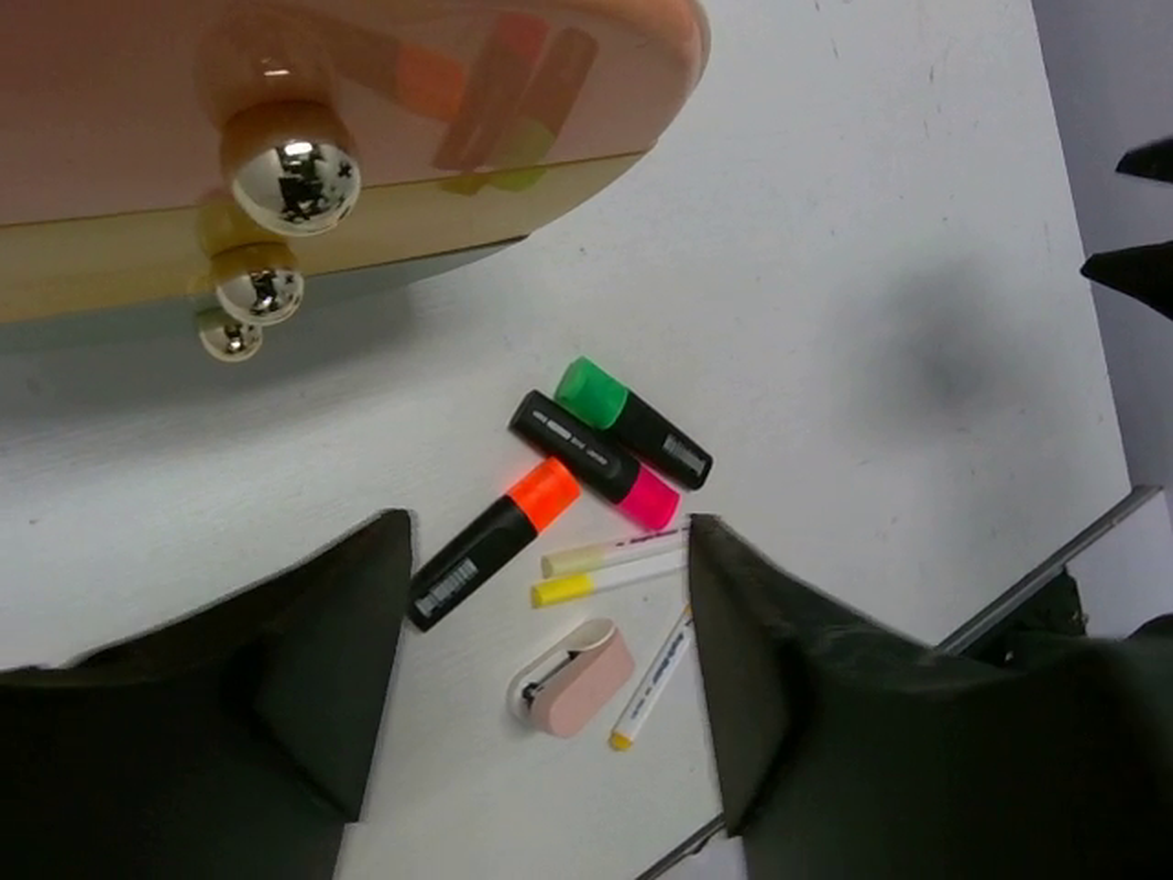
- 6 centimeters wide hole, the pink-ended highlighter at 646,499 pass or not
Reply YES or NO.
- YES.
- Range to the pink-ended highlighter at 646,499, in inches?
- ~15 inches.
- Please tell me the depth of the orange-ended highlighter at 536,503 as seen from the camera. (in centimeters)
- ~36 centimeters.
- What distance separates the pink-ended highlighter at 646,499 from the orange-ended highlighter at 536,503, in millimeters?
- ~67 millimeters.
